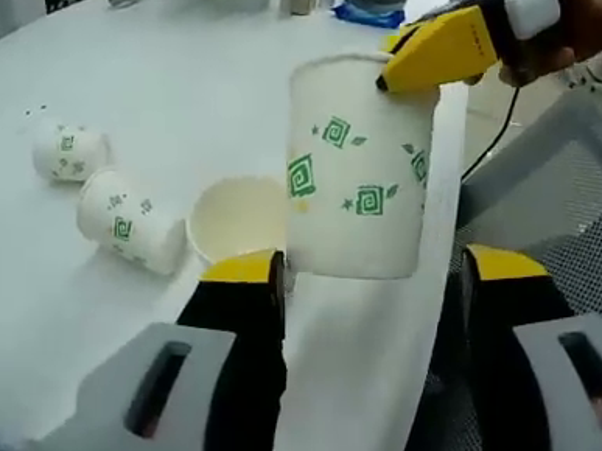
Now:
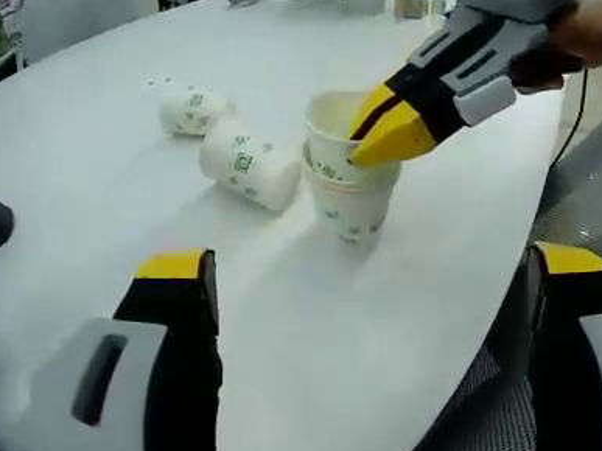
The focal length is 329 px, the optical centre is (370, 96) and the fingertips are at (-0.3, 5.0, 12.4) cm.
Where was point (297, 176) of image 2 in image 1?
[183, 236]
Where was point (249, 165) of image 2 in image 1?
[129, 231]
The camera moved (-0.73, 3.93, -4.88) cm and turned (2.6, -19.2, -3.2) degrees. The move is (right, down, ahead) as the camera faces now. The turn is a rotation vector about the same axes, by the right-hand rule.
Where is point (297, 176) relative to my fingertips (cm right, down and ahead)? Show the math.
Match in image 1: (183, 236)
Lens distortion: too large to triangulate
Depth ≈ 30.8 cm
Right of the camera ≈ -7.0 cm
Down from the camera ≈ 7.8 cm
From the fingertips = (right, down, depth) − fingertips = (-7.0, 7.8, 30.8) − (-0.3, 5.0, 12.4) = (-6.7, 2.8, 18.4) cm
Between the fingers? no
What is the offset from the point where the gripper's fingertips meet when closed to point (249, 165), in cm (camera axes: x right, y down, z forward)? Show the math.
Match in image 1: (129, 231)
Lens distortion: too large to triangulate
Depth ≈ 27.4 cm
Right of the camera ≈ -10.7 cm
Down from the camera ≈ 6.1 cm
From the fingertips = (right, down, depth) − fingertips = (-10.7, 6.1, 27.4) − (-0.3, 5.0, 12.4) = (-10.4, 1.1, 15.0) cm
Between the fingers? no
